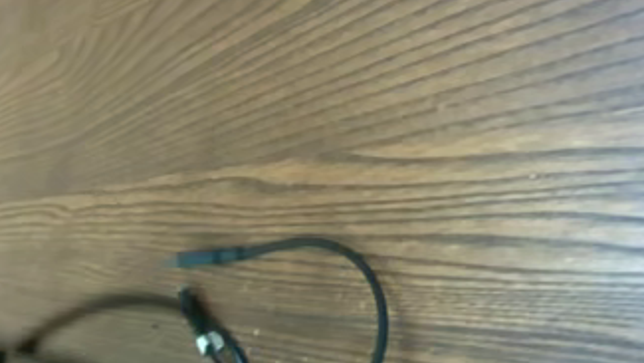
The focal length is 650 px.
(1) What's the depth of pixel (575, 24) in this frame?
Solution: about 24.3 centimetres
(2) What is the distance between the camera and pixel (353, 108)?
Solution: about 29.9 centimetres
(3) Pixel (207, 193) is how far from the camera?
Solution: about 35.4 centimetres
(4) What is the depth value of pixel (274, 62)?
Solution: about 33.5 centimetres
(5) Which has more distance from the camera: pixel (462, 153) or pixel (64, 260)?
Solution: pixel (64, 260)
